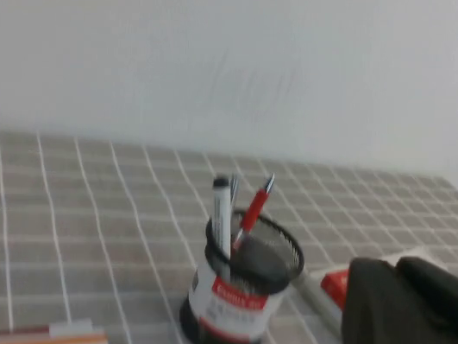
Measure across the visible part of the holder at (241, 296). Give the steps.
True span ~ 7.7 cm
Edges: (198, 266), (278, 306)
Span in pixels = sqrt((278 - 198)**2 + (306 - 266)**2) = 89 px
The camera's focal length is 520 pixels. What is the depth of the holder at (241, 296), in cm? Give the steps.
Depth = focal length * true span / span in pixels = 520 * 7.7 / 89 = 45.0 cm
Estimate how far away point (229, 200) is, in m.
0.433
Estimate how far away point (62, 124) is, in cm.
74.4
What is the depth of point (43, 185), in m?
0.637
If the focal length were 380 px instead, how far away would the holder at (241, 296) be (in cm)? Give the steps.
Depth = focal length * true span / span in pixels = 380 * 7.7 / 89 = 32.9 cm
